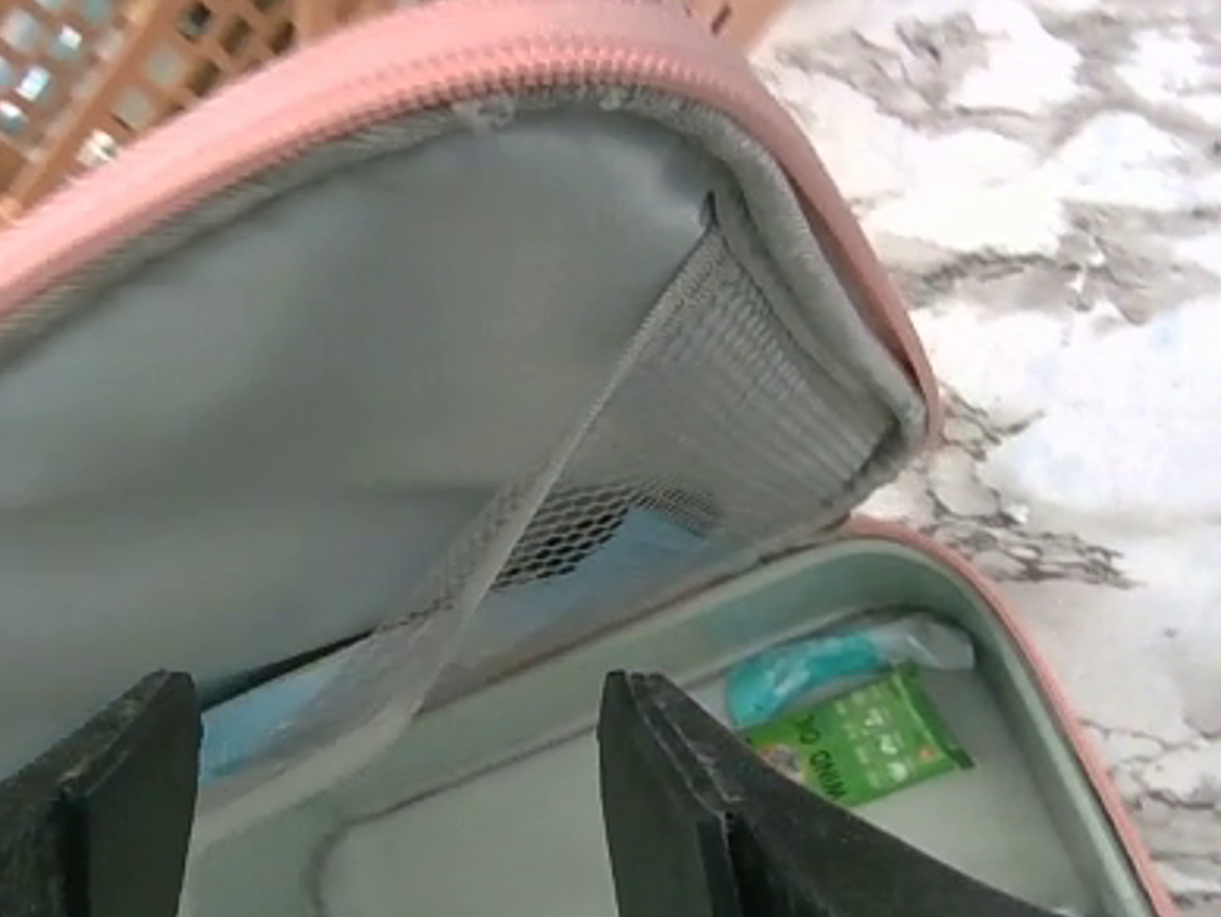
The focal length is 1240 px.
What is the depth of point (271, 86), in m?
0.119
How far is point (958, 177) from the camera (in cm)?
40.5
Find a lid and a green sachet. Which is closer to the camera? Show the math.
Lid: pixel (488, 331), depth ≈ 16.2 cm
Green sachet: pixel (877, 739), depth ≈ 35.0 cm
Depths: 16.2 < 35.0
Closer to the camera: lid
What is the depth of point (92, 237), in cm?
12.3
